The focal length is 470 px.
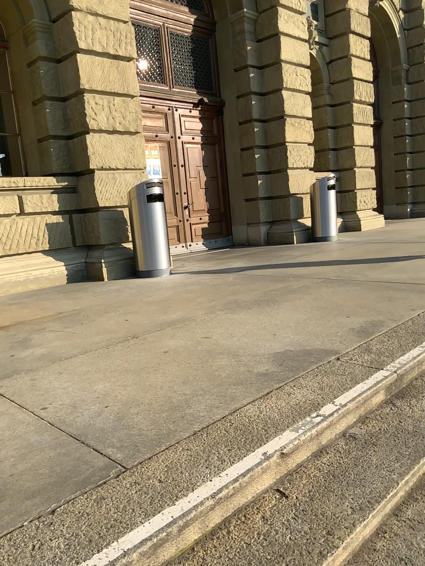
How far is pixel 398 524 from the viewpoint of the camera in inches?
64.8

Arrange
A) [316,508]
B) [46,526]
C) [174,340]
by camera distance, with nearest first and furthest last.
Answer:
[46,526] → [316,508] → [174,340]

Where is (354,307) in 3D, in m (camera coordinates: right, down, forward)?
(1.11, 0.24, 3.66)

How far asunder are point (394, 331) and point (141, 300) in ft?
7.44

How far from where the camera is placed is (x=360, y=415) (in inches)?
85.8

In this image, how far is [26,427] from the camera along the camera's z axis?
2033mm

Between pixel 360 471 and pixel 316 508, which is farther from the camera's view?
pixel 360 471

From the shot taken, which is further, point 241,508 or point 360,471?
point 360,471

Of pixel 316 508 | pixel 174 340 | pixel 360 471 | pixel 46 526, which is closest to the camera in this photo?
pixel 46 526

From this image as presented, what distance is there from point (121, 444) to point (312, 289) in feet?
9.85

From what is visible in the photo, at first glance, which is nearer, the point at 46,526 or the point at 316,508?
the point at 46,526

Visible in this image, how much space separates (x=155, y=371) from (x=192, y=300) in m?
1.67

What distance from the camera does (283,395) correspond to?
2.12 meters

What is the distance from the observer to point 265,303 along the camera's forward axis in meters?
4.01

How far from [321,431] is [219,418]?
1.36 ft

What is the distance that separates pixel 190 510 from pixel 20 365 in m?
1.78

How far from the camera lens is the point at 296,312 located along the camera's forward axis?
3.65 metres

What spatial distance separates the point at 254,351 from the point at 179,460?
1.20 metres

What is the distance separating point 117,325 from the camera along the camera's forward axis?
3.56 metres

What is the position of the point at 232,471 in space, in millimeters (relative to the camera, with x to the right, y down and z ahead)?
(69, 640, 1548)

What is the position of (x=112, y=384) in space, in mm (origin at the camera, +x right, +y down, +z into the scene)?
(-511, 560, 2436)

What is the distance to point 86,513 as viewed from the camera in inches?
55.0

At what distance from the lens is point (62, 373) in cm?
264
